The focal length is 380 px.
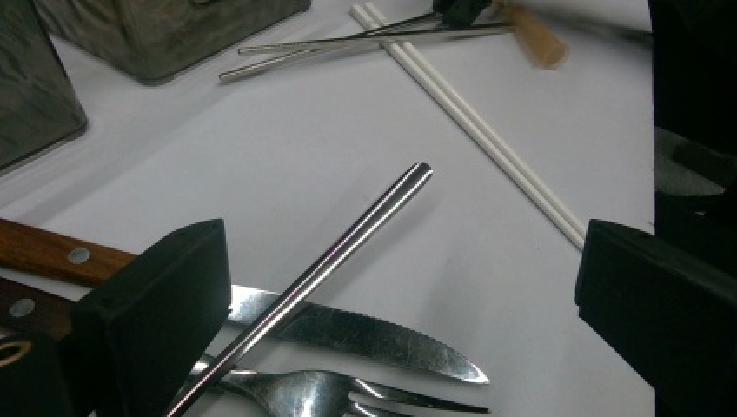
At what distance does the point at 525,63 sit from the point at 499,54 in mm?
21

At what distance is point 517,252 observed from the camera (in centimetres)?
17.2

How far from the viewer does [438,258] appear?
0.534 feet

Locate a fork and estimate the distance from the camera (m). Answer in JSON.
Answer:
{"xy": [322, 391], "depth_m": 0.119}

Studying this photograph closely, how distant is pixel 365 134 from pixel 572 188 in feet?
0.386

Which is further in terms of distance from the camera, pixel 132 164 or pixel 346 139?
pixel 346 139

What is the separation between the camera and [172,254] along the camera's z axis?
72mm

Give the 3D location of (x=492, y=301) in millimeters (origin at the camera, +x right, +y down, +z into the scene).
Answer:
(51, 38, 154)

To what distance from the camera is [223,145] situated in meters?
0.183

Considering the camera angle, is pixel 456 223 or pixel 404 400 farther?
pixel 456 223

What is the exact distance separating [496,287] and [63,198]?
18.0 cm

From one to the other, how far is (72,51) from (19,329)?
0.169 metres

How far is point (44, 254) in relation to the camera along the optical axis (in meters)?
0.125

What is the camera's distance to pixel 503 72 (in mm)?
276

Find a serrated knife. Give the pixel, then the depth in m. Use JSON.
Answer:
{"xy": [365, 334], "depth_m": 0.133}

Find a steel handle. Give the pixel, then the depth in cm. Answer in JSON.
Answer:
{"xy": [348, 242], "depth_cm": 15.8}

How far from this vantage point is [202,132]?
0.609 feet

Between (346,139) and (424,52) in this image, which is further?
(424,52)

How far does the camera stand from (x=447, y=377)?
13.0 centimetres

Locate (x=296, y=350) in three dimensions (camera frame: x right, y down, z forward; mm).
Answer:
(-25, 48, 128)
